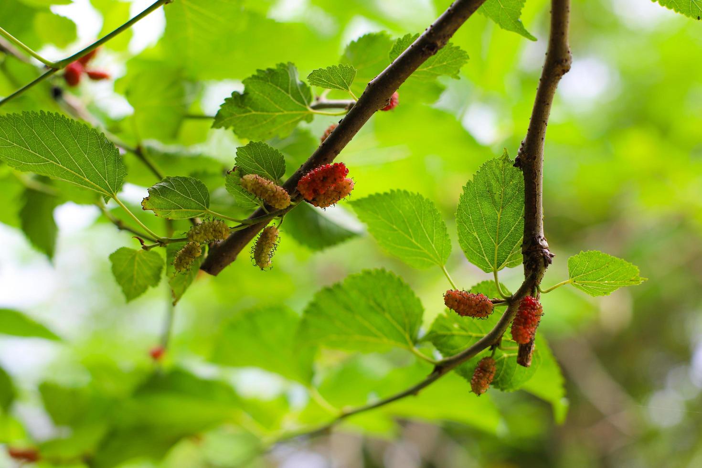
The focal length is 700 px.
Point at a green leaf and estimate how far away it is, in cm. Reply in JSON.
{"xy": [492, 215], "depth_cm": 25.8}
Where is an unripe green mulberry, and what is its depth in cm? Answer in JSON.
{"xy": [266, 191], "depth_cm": 24.2}
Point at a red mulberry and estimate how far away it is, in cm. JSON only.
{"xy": [325, 185], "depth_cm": 24.3}
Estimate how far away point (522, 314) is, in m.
0.25
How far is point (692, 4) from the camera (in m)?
0.26
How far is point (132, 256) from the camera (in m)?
0.30
